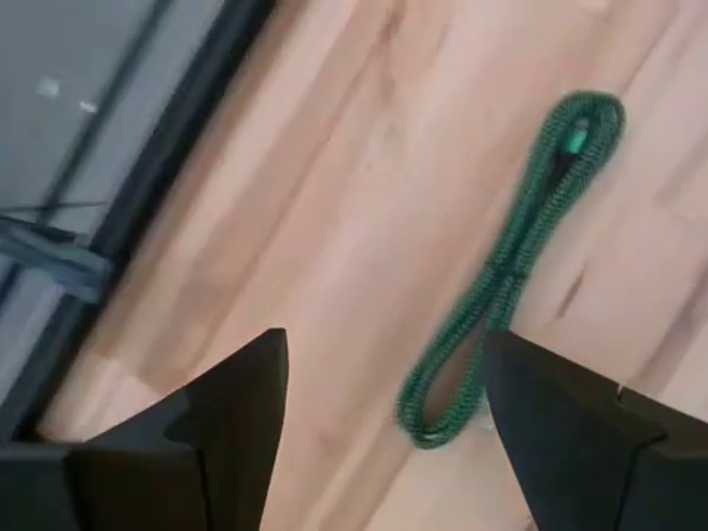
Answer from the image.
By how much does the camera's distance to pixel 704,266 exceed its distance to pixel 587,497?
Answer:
11.9 cm
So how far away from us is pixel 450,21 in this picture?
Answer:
23.0 cm
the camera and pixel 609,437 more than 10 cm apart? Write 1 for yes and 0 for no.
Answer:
0
